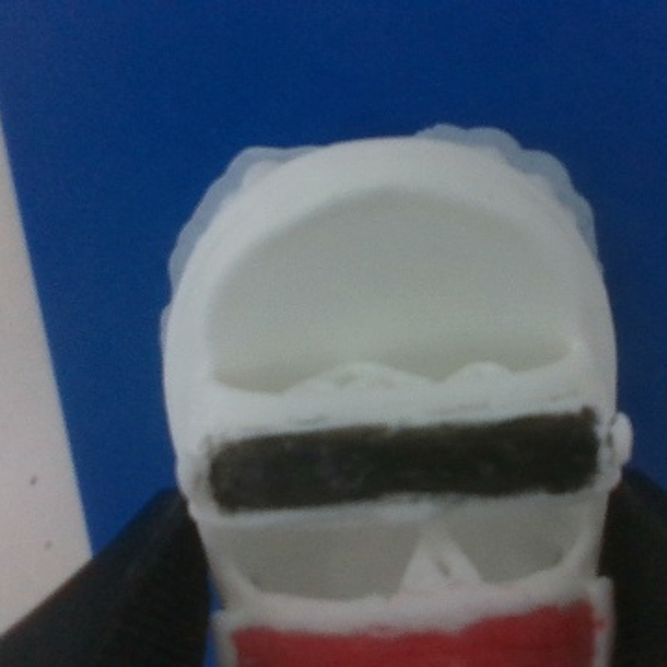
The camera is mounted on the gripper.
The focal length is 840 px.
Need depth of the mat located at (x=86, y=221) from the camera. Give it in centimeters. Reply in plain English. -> The camera sees the mat located at (x=86, y=221) at a depth of 11.5 centimeters.
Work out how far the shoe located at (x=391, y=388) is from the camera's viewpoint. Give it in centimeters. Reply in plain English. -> From the lens, the shoe located at (x=391, y=388) is about 9.4 centimeters away.
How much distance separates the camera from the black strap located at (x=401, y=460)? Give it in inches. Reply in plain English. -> The black strap located at (x=401, y=460) is at a depth of 3.6 inches.
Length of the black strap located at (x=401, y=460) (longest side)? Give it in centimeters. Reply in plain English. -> Taking its longest dimension, the black strap located at (x=401, y=460) measures about 4.3 centimeters.
